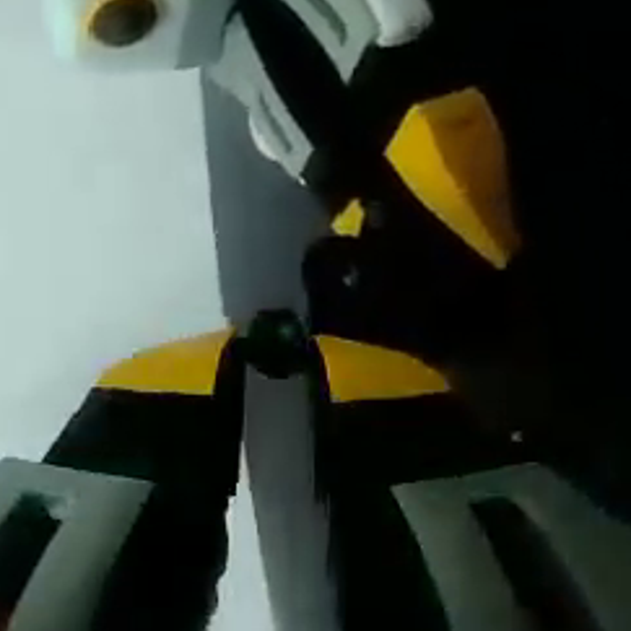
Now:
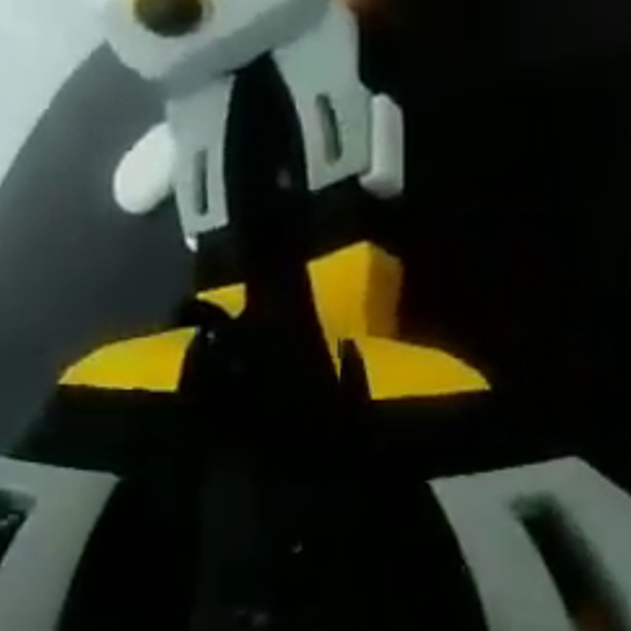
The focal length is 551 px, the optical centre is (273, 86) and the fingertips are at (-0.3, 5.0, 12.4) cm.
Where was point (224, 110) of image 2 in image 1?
[251, 47]
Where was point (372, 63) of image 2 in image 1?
out of view
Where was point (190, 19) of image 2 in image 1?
[150, 10]
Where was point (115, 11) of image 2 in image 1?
[88, 53]
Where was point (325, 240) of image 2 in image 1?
[390, 119]
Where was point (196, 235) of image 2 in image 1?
[299, 173]
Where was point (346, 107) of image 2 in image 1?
out of view
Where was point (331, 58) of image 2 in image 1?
out of view
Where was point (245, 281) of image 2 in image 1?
[356, 195]
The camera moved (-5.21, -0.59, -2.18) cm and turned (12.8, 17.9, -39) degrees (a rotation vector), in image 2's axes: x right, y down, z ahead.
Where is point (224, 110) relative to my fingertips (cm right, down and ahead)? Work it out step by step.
Same point in image 1: (251, 47)
Lens distortion: small
Without the rotation = (251, 47) rotated by (-12.8, -17.9, 39) degrees = (73, 98)
Shift in x = 73 - 224 = -151 px
Pixels from centre = 73 - 273 = -200 px
Depth = (focal length * move right - pixels from centre * move ahead) / shift = (551 * (-5.21) - (-200) * (-2.18)) / (-151) = (-2870.71 - 436) / (-151) = -3306.71 / (-151) = 21.9 cm
Right of the camera = (x - centre x) * depth / focal length = (224 - 273) * 21.9 / 551 = -1.9 cm
Down from the camera = (y - centre y) * depth / focal length = (110 - 86) * 21.9 / 551 = 1.0 cm
From the fingertips = (right, down, depth) - fingertips = (-1.9, 1.0, 21.9) - (-0.3, 5.0, 12.4) = (-1.6, -4.0, 9.5) cm
Between the fingers? no
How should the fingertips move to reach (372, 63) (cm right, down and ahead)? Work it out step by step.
Same point in image 1: out of view, so can't triangulate
Estimated depth ~ 18.9 cm
Right of the camera = (x - centre x) * depth / focal length = (372 - 273) * 18.9 / 551 = 3.4 cm
Down from the camera = (y - centre y) * depth / focal length = (63 - 86) * 18.9 / 551 = -0.8 cm
From the fingertips = (right, down, depth) - fingertips = (3.4, -0.8, 18.9) - (-0.3, 5.0, 12.4) = (3.7, -5.8, 6.5) cm
Between the fingers? no
